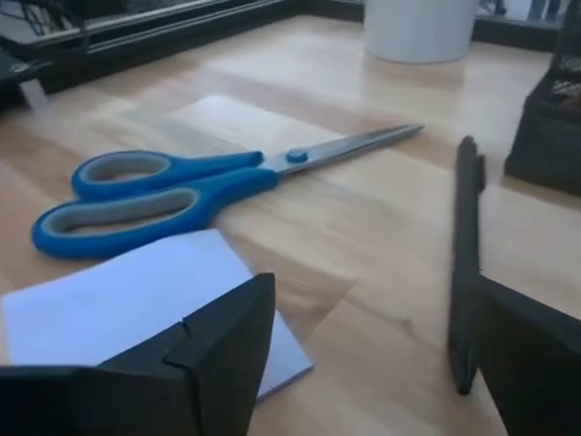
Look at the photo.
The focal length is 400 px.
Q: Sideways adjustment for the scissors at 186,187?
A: 0.076 metres left.
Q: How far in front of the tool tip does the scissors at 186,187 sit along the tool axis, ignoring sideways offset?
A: About 0.075 metres.
